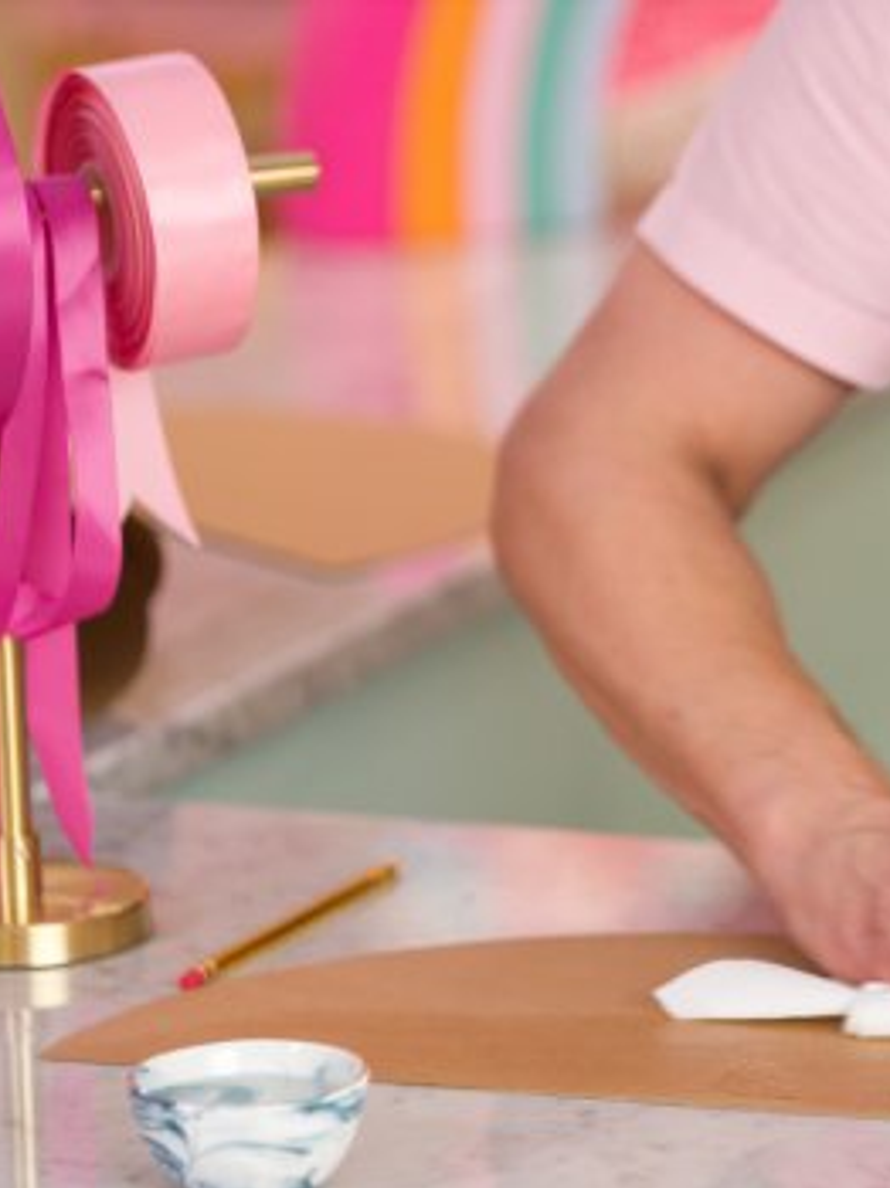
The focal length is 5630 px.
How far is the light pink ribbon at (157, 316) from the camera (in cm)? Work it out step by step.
Opposite edges: (71, 70), (191, 543)
True size ≈ 16.1 cm
Size in pixels = sqrt((191 - 71)^2 + (543 - 70)^2) = 488 px
Distance = focal length * true size / size in pixels = 5630 * 16.1 / 488 = 185.7 cm
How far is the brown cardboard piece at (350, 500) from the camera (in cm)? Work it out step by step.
Opposite edges: (178, 477), (489, 508)
True size ≈ 14.8 cm
Size in pixels = sqrt((489 - 178)^2 + (508 - 477)^2) = 313 px
Distance = focal length * true size / size in pixels = 5630 * 14.8 / 313 = 266.2 cm
